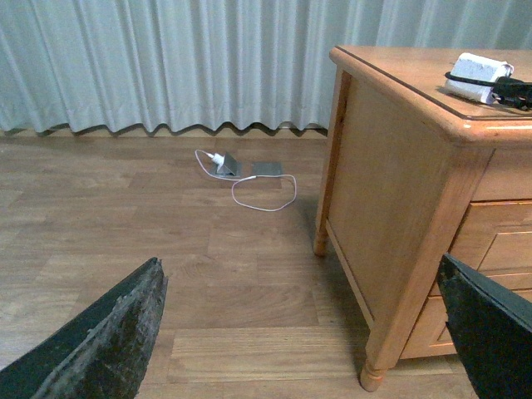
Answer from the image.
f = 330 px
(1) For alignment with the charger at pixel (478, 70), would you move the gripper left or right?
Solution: Pretty sure it's right.
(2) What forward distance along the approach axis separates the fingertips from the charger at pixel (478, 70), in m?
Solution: Around 0.267 m forward.
